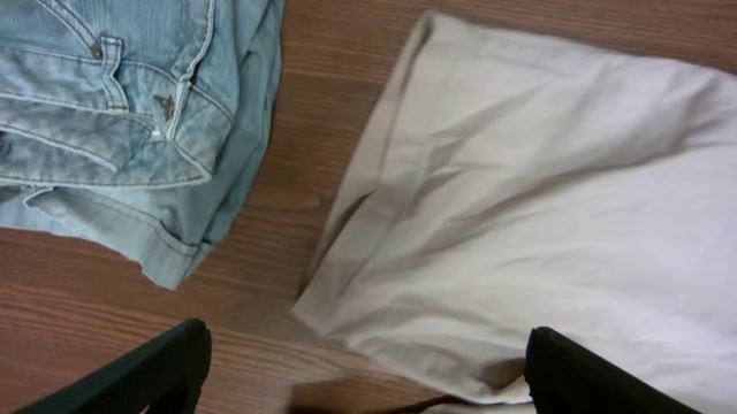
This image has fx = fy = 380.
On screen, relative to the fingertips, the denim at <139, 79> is higher.
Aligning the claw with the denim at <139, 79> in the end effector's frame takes 16.0 centimetres to the left and 3.9 centimetres up.
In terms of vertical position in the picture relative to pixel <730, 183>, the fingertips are further down.
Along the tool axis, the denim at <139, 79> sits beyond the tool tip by 19.9 centimetres.
